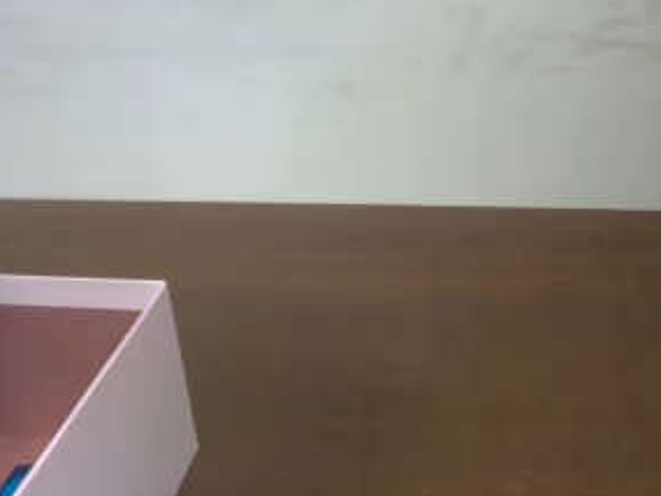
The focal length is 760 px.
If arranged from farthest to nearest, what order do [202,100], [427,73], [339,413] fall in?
[202,100]
[427,73]
[339,413]

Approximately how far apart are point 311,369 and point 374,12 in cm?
28.4

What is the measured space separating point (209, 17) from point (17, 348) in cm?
31.9

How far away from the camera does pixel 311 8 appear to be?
1.879ft

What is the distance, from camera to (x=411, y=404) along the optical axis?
39.0cm

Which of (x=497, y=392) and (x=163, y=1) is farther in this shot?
(x=163, y=1)

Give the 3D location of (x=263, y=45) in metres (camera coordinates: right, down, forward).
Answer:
(-0.049, -0.153, 0.591)

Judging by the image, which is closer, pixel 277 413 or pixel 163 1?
pixel 277 413

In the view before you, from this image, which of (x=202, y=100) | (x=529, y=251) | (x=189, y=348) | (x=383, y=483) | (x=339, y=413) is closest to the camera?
(x=383, y=483)

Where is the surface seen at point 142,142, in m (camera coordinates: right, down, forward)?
(-0.151, -0.085, 0.641)

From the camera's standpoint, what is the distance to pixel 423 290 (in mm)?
498

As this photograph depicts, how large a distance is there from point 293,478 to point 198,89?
36.3cm

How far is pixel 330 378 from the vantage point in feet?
1.359

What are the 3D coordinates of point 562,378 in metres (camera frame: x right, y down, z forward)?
(0.128, 0.072, 0.401)

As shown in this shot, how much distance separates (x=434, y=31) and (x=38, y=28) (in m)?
0.303

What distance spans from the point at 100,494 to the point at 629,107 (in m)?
0.472

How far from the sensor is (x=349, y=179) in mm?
628

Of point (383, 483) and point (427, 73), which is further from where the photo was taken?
point (427, 73)

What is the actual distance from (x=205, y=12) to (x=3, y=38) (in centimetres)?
16.2

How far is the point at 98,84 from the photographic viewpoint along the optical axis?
24.59 inches

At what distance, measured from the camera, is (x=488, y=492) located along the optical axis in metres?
0.329

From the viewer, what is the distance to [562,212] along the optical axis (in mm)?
603

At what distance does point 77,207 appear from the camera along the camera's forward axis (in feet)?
2.148
